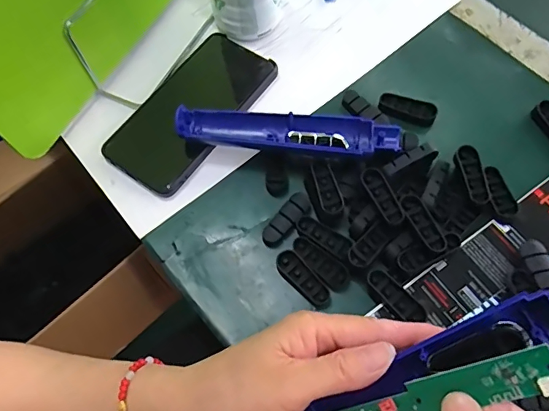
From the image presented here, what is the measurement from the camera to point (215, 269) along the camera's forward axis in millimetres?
352

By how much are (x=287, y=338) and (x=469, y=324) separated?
93 mm

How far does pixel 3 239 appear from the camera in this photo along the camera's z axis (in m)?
0.984

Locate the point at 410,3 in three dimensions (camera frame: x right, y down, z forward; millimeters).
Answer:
(130, -193, 442)

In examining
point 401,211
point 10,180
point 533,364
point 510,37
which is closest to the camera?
point 533,364

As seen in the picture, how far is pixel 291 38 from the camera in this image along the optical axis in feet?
1.434

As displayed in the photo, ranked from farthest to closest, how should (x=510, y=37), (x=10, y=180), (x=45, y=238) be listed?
1. (x=45, y=238)
2. (x=10, y=180)
3. (x=510, y=37)

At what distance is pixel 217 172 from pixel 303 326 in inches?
6.79

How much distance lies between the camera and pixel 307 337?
248 mm

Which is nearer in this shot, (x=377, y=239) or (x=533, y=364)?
(x=533, y=364)

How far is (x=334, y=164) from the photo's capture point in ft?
1.205

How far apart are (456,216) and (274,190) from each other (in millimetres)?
141

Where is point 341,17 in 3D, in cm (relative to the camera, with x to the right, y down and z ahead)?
(6.4, -18.1, 44.4)

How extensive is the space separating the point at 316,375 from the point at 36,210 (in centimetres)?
91.8

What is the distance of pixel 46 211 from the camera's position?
99.8 cm

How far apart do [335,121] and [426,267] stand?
134 mm

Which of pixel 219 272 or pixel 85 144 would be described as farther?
pixel 85 144

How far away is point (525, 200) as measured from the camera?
0.349 meters

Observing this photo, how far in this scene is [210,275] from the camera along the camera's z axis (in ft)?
1.152

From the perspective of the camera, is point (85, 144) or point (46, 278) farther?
point (46, 278)

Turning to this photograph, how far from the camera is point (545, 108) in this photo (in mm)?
380

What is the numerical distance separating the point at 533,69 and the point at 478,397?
1.053 ft

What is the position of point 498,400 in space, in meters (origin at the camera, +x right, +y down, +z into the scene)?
(0.101, 0.087, 0.207)
